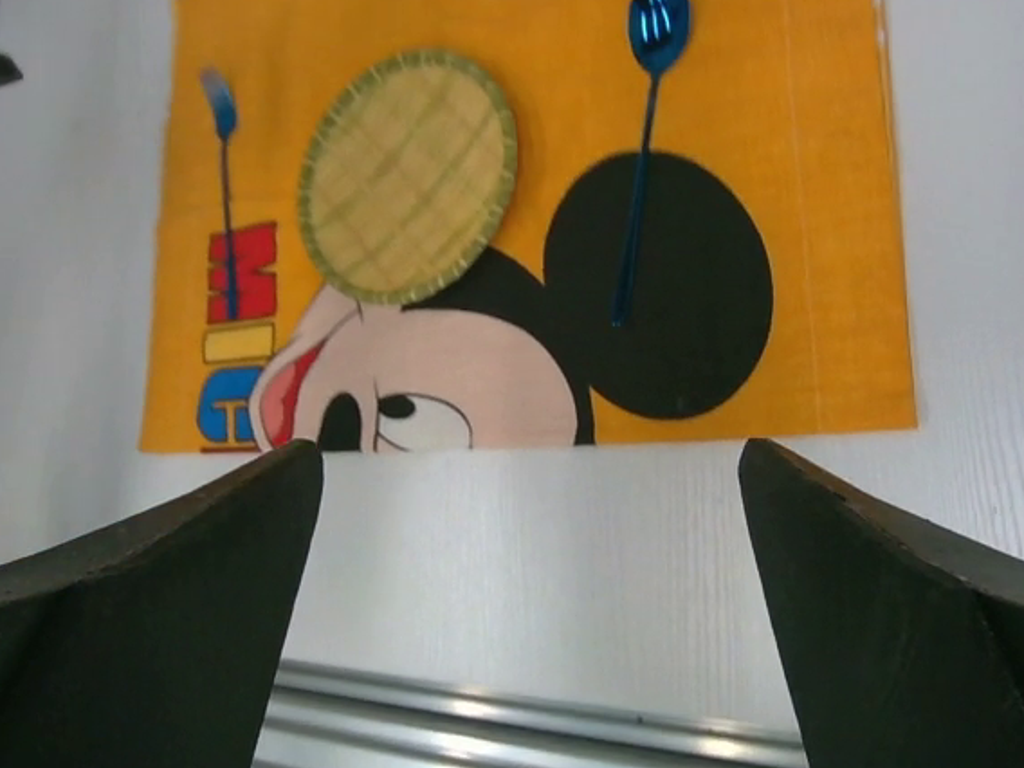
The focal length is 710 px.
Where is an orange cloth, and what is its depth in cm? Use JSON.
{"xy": [772, 100], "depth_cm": 39.7}
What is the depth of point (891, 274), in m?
0.361
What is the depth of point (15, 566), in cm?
8.3
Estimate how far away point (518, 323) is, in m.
0.447
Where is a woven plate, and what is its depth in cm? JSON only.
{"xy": [411, 157], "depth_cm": 49.3}
